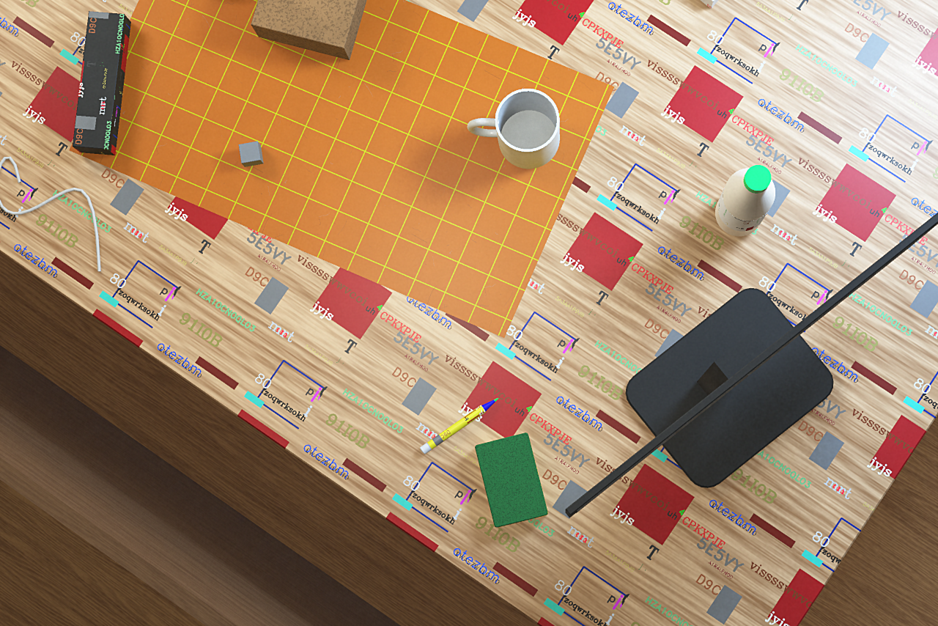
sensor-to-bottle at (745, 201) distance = 214 centimeters
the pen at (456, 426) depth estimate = 229 centimeters
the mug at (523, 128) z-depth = 234 centimeters
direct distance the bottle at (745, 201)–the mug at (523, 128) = 34 centimeters
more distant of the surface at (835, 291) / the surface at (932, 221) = The surface at (835, 291)
